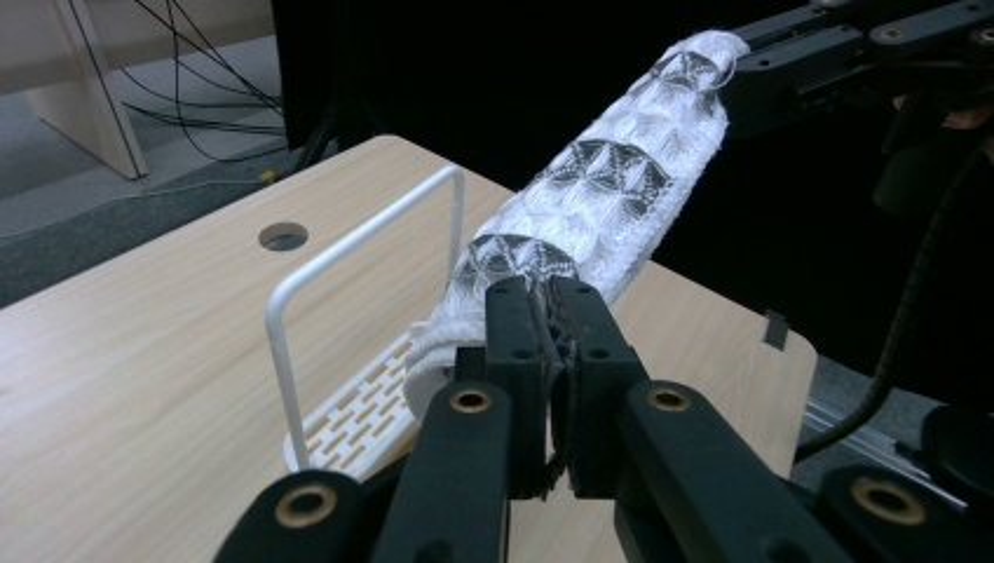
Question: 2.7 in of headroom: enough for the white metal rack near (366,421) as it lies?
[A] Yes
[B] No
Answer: [A]

